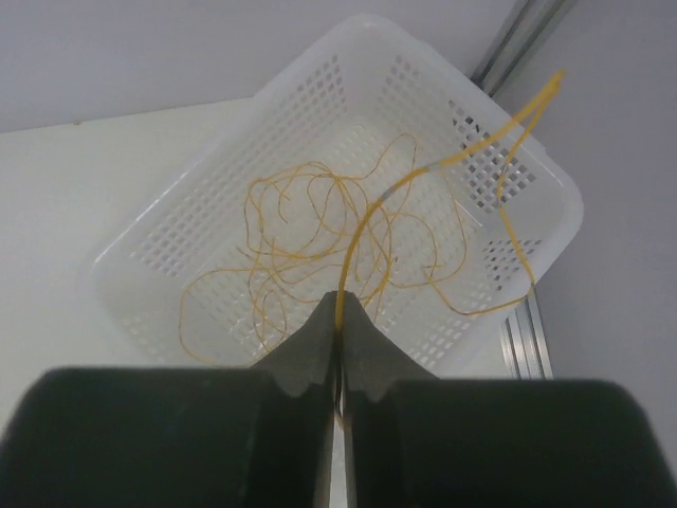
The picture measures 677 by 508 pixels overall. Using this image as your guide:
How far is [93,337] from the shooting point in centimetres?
42.4

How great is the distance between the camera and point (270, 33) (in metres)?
0.39

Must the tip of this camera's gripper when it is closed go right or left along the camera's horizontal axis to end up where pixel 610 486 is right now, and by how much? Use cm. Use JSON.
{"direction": "right", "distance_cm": 2.0}

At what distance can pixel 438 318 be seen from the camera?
0.40 meters

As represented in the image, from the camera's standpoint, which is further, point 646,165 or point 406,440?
point 646,165

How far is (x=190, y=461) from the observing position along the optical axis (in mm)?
29

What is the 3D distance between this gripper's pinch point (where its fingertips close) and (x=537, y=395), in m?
0.12

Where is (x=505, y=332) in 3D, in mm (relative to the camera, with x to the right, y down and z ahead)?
(184, 90, 466)

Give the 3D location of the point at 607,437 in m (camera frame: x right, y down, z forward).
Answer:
(0.020, 0.014, 0.030)

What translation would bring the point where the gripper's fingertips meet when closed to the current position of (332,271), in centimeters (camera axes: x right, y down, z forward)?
(-1.0, 0.1, 28.2)

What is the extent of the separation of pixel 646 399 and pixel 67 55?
586 millimetres

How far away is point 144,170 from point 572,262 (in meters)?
0.47

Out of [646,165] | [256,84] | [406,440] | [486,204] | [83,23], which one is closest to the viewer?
[406,440]

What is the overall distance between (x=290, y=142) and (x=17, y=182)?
314 millimetres

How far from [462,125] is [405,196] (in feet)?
0.33

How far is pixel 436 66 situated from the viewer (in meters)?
0.36

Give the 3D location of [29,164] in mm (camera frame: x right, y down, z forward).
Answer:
(-354, -99, 454)

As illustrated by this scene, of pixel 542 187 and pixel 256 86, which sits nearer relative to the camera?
pixel 542 187

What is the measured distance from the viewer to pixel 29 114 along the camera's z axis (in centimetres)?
43.7

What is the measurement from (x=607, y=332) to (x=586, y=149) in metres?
0.17

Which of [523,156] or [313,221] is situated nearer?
[523,156]

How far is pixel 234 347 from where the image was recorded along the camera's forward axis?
40.1cm

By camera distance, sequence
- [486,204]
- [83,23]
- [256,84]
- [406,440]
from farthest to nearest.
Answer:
[256,84]
[486,204]
[83,23]
[406,440]

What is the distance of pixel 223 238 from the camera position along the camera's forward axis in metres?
0.42

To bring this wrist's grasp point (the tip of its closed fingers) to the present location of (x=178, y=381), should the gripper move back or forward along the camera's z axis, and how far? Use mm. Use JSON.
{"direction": "back", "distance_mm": 116}

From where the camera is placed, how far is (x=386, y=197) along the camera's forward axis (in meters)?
0.44

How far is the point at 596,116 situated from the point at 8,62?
0.52 metres
